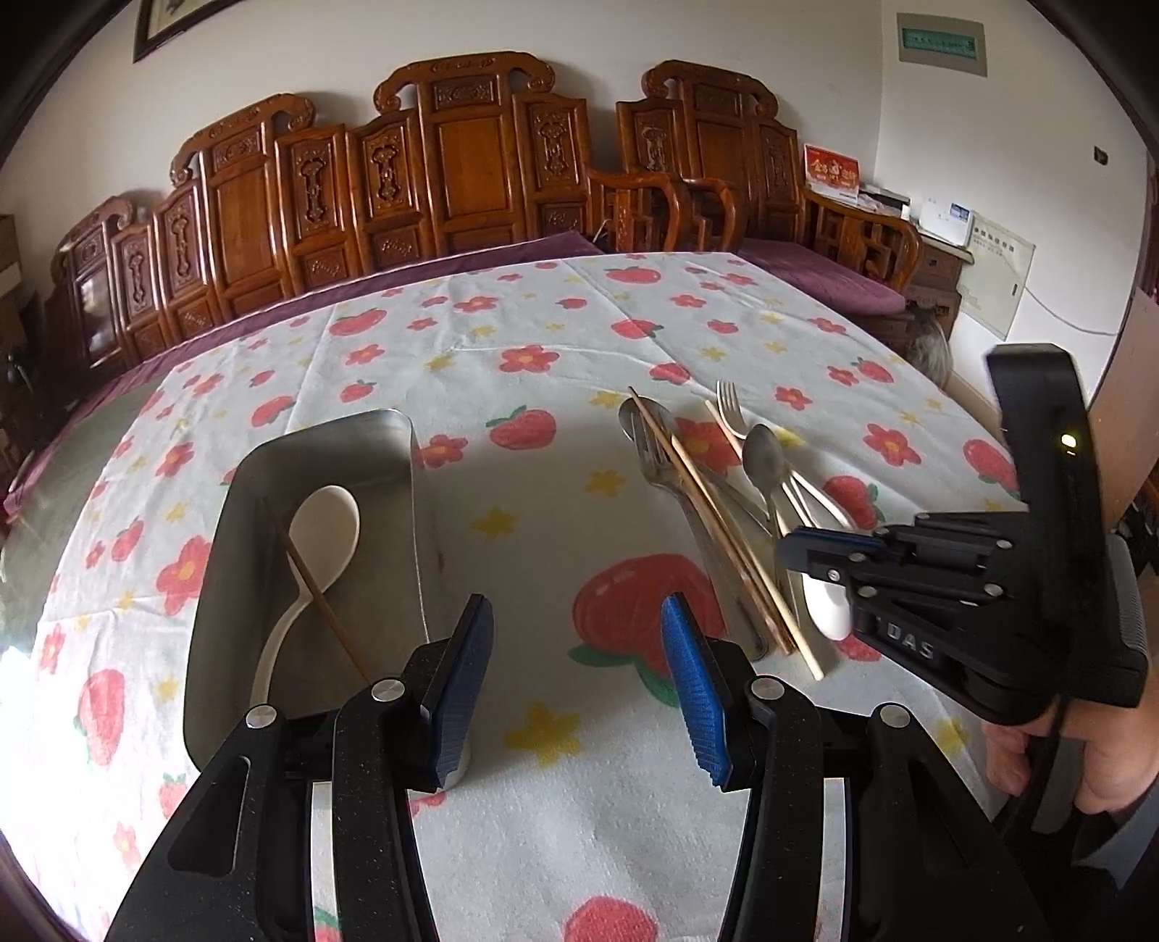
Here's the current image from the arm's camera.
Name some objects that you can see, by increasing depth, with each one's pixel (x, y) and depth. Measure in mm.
1. metal spoon: [826, 605]; 194 mm
2. gray metal tray: [387, 599]; 217 mm
3. white plastic spoon: [324, 530]; 222 mm
4. wooden chopstick: [717, 529]; 241 mm
5. metal fork: [656, 469]; 284 mm
6. metal spoon: [663, 416]; 306 mm
7. metal fork: [729, 405]; 317 mm
8. carved wooden armchair: [478, 151]; 953 mm
9. carved wooden sofa: [696, 122]; 1021 mm

